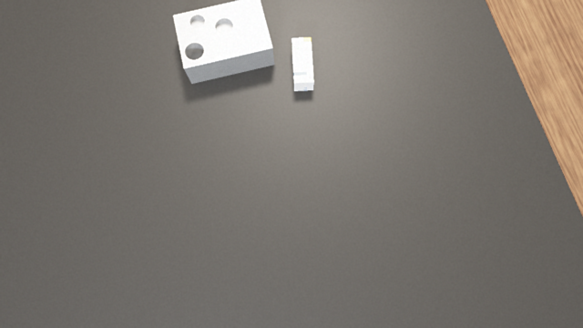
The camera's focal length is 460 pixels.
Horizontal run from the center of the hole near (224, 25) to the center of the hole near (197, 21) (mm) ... 39 mm
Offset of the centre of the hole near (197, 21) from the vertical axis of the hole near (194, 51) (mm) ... 47 mm
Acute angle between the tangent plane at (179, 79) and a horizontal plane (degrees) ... 0°
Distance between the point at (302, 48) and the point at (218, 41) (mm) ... 120 mm
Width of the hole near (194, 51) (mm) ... 27 mm
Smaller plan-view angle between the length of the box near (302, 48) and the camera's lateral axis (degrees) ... 87°
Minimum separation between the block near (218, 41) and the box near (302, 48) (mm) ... 27 mm
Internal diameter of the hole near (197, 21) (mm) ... 22 mm
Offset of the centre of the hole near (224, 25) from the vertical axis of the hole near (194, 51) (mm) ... 56 mm
